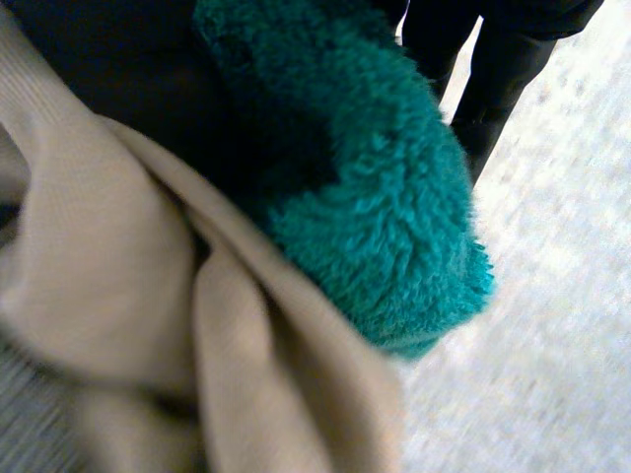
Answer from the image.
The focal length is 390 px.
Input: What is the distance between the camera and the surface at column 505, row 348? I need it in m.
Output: Estimated at 0.494 m.
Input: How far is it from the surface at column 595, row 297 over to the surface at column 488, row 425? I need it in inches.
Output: Straight line: 8.5 in.
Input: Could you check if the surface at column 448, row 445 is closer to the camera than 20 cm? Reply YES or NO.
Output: NO
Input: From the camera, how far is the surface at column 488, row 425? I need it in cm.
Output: I'd say 48.8 cm.
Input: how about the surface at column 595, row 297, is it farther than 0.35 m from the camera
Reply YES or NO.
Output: YES
